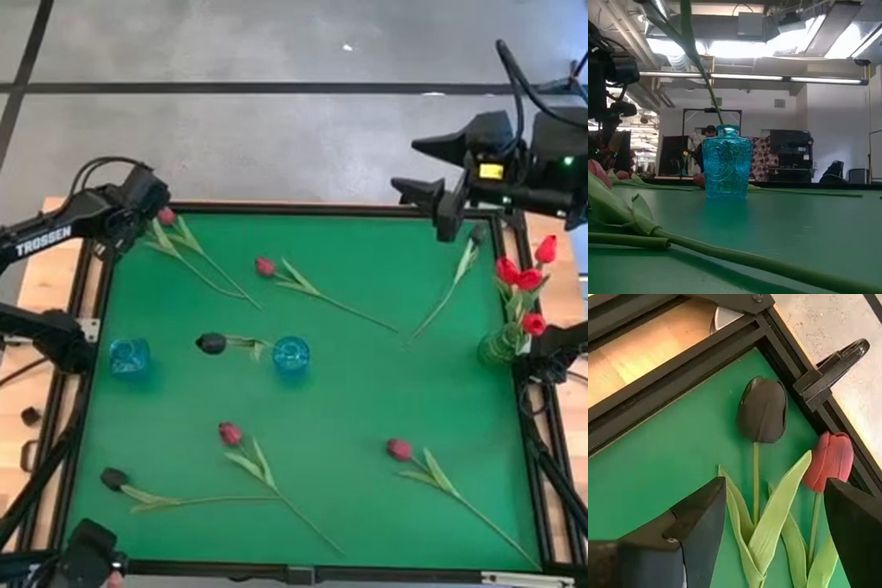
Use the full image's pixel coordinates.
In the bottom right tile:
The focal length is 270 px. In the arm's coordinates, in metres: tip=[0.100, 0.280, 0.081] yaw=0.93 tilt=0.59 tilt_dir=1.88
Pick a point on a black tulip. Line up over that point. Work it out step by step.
Black tulip: pixel (762, 410)
Going straight down, the gripper lands at: (713, 484)
Offset right in the picture ~ 0.027 m
Offset up in the picture ~ 0.050 m
Picture right, in the arm's axes = (cos(yaw), sin(yaw)) = (cos(0.93), sin(0.93)) = (0.598, 0.802)
Picture up, in the arm's axes = (-sin(yaw), cos(yaw)) = (-0.802, 0.598)
Move = offset right * picture right + offset up * picture up = 0.027 * (0.598, 0.802) + 0.050 * (-0.802, 0.598) = (-0.024, 0.052) m
Goal = tip + move = (0.100, 0.280) + (-0.024, 0.052) = (0.076, 0.332) m
Distance to move = sqrt((-0.024)**2 + 0.052**2) = 0.057 m
Lined up to begin with (within 0.02 m)? 0.057 >= 0.02, so no
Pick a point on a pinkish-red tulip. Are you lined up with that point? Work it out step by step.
Pinkish-red tulip: pixel (830, 457)
Going straight down, the gripper lands at: (713, 484)
Offset right in the picture ~ 0.077 m
Offset up in the picture ~ 0.019 m
Picture right, in the arm's axes = (cos(yaw), sin(yaw)) = (cos(0.93), sin(0.93)) = (0.598, 0.802)
Picture up, in the arm's axes = (-sin(yaw), cos(yaw)) = (-0.802, 0.598)
Move = offset right * picture right + offset up * picture up = 0.077 * (0.598, 0.802) + 0.019 * (-0.802, 0.598) = (0.031, 0.073) m
Goal = tip + move = (0.100, 0.280) + (0.031, 0.073) = (0.131, 0.353) m
Distance to move = sqrt(0.031**2 + 0.073**2) = 0.079 m
Lined up (within 0.02 m)? 0.079 >= 0.02, so no
